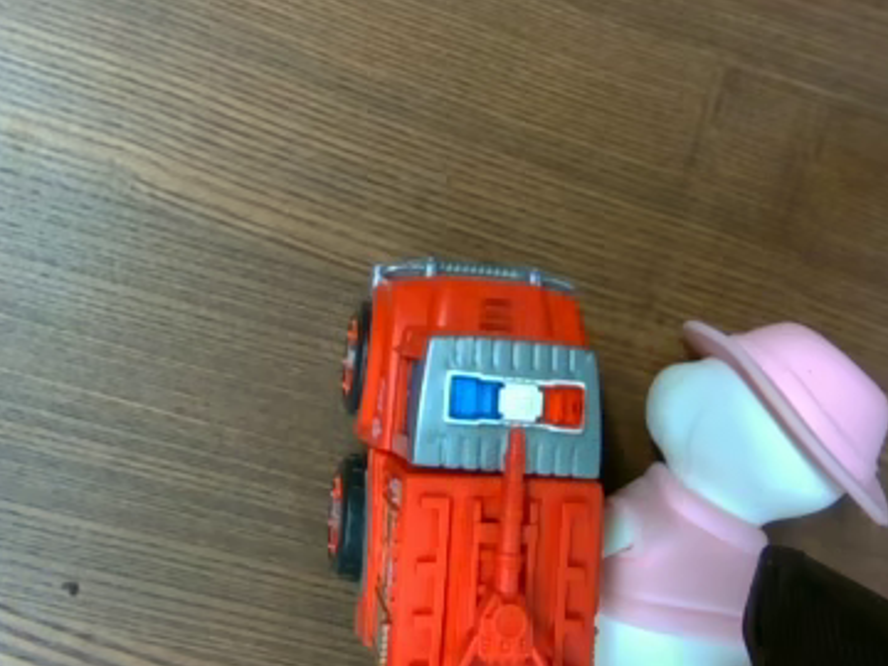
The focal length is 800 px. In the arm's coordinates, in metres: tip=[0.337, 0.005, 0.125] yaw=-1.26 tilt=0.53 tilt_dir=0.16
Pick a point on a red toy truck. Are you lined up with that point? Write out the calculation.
Red toy truck: pixel (469, 494)
Spot straight below the gripper: (325, 450)
Gap right in the image ≈ 0.028 m
Gap up in the image ≈ -0.002 m
Image right, in the arm's axes = (cos(yaw), sin(yaw)) = (cos(-1.26), sin(-1.26)) = (0.306, -0.952)
Image up, in the arm's axes = (-sin(yaw), cos(yaw)) = (0.952, 0.306)
Move = gap right × image right + gap up × image up = 0.028 × (0.306, -0.952) + (-0.002) × (0.952, 0.306) = (0.007, -0.027) m
Goal = tip + move = (0.337, 0.005) + (0.007, -0.027) = (0.344, -0.022) m
Length of the move = √(0.007² + (-0.027)²) = 0.028 m
Lined up (within 0.02 m)? 0.028 ≥ 0.02, so no
